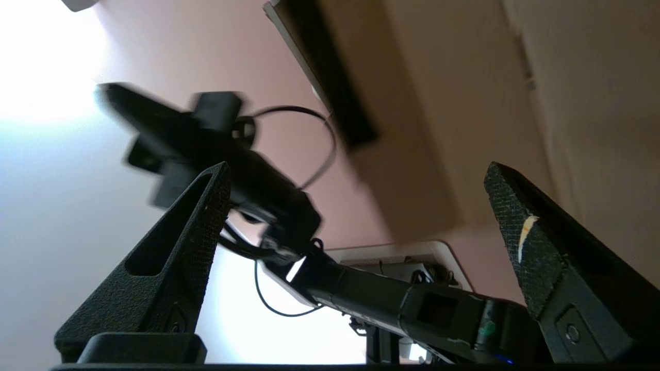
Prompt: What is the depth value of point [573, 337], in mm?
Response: 73 mm

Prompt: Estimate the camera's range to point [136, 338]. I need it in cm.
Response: 5.8 cm

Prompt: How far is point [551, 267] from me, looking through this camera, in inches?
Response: 3.1 in

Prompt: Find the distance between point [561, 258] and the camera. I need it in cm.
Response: 7.5 cm

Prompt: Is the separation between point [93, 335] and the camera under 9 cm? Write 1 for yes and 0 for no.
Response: 1

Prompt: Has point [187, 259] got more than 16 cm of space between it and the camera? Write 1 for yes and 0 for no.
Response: 0

